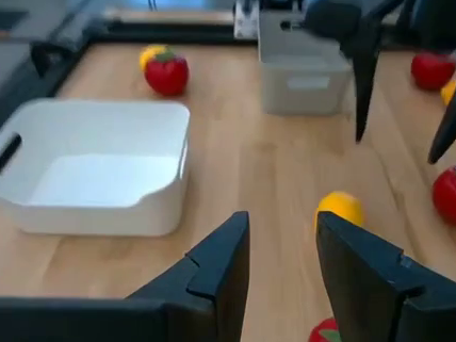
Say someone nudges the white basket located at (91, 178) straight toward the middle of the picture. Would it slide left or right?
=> right
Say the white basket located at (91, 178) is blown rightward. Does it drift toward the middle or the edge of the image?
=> the middle
